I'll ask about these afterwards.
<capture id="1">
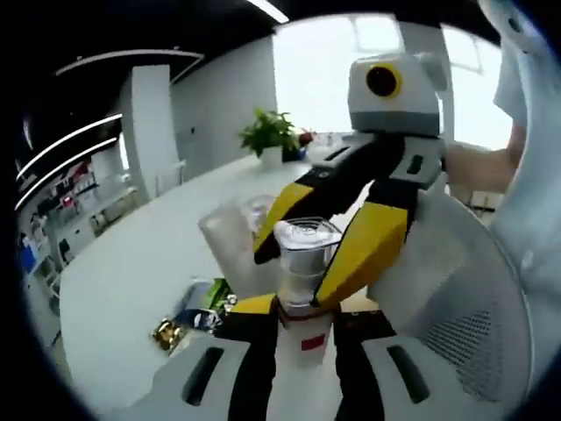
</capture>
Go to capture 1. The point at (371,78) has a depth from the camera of 10.0cm.
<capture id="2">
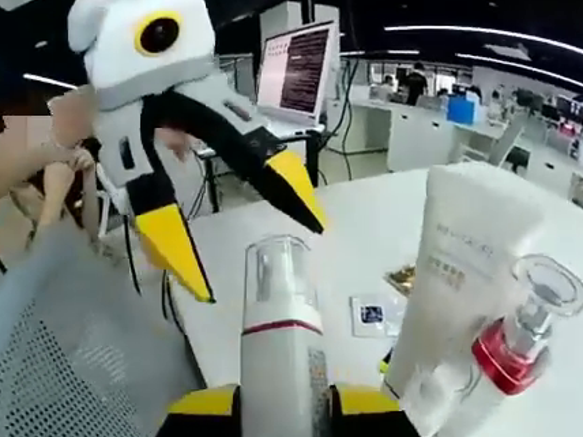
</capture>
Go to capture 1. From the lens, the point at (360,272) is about 6.8cm away.
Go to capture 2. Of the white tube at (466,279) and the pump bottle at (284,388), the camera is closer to the pump bottle.
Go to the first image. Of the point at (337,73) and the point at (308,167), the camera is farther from the point at (337,73).
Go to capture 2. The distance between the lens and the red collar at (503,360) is 8.6cm.
